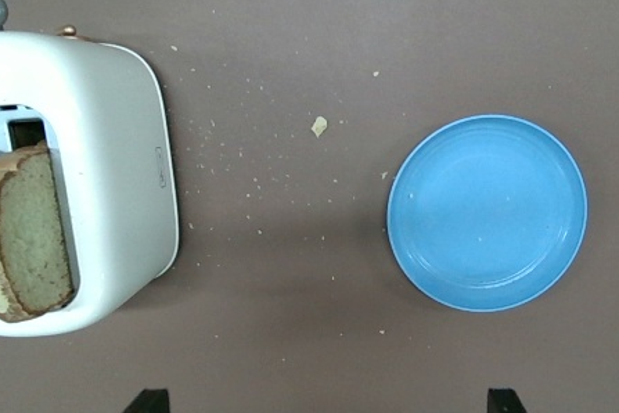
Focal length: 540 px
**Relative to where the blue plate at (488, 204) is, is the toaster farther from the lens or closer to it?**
closer

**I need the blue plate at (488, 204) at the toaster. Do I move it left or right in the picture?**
left

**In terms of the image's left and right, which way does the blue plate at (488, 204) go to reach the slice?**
left

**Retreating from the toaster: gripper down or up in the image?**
down

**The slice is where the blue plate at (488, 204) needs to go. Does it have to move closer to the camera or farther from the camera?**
closer

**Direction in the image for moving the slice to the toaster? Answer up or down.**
up

